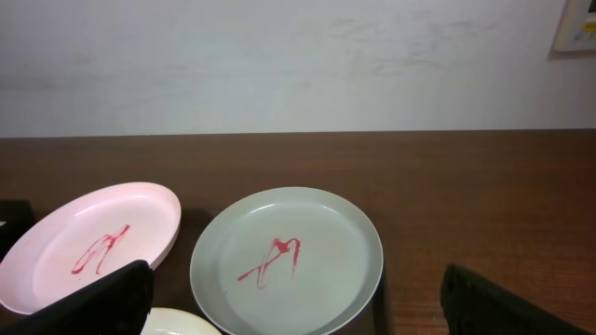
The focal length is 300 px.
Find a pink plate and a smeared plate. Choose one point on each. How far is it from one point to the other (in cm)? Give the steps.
Pink plate: at (113, 228), depth ~ 37.5 cm
Smeared plate: at (286, 263), depth ~ 31.6 cm
Offset in the image plane ~ 22.0 cm
Depth offset = 37.5 - 31.6 = 5.9 cm
Distance = sqrt(offset in the image plane**2 + depth offset**2) = sqrt(22.0**2 + 5.9**2) = 22.8 cm
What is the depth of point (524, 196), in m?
0.398
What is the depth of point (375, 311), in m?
0.267
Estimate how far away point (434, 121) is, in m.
0.600
